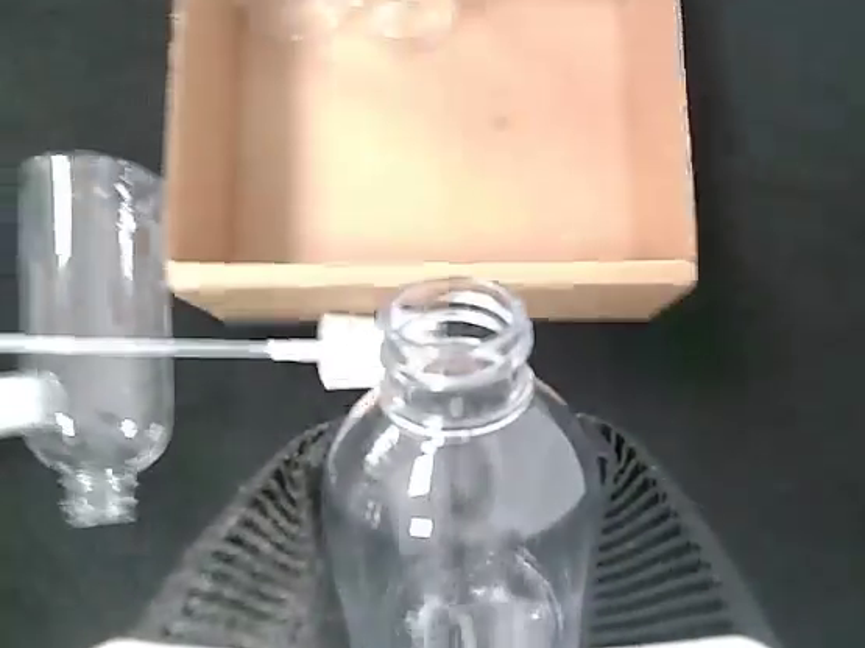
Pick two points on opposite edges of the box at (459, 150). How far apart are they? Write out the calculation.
Actual size ≈ 15.7 cm
Opposite edges: (167, 150), (688, 150)
Apparent size = 688 - 167 = 521 px
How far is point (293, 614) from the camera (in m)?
0.091
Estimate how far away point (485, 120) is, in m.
0.271
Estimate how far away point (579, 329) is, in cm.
26.1
